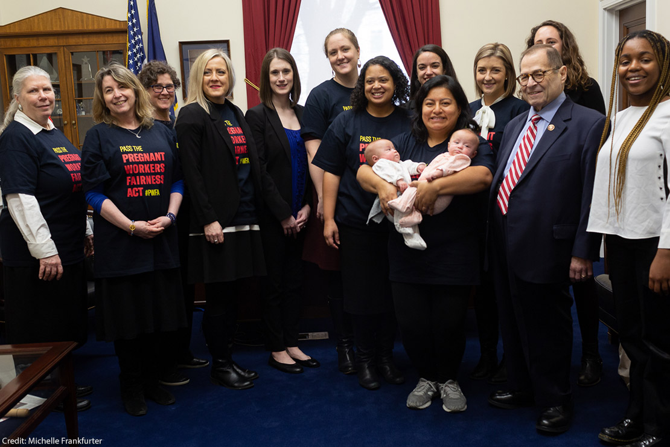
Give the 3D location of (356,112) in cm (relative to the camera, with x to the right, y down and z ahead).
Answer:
(10, -53, 266)

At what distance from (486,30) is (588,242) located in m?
4.60

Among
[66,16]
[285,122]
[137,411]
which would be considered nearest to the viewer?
[137,411]

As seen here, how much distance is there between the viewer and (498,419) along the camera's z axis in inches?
91.2

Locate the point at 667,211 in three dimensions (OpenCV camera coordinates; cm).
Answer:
(103, -4, 171)

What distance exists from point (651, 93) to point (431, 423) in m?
1.50

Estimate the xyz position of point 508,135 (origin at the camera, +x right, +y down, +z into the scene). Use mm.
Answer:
(728, -369, 2314)

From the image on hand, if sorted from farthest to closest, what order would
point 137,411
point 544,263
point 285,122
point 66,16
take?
point 66,16 > point 285,122 > point 137,411 > point 544,263

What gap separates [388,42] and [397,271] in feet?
14.1

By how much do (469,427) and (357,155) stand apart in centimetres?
128

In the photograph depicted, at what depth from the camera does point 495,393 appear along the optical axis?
96.9 inches

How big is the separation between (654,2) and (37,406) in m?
5.24

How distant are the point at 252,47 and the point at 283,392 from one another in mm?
4211

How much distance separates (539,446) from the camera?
2.09 meters

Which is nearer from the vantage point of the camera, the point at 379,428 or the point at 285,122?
the point at 379,428

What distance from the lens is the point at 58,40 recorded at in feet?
19.2

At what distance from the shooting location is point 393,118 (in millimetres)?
2639

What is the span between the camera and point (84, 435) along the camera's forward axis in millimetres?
2309

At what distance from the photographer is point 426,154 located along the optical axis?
2336mm

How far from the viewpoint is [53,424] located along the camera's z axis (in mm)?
2400

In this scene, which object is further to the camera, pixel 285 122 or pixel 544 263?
pixel 285 122

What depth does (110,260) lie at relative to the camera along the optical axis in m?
2.38

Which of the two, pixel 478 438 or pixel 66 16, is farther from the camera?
pixel 66 16
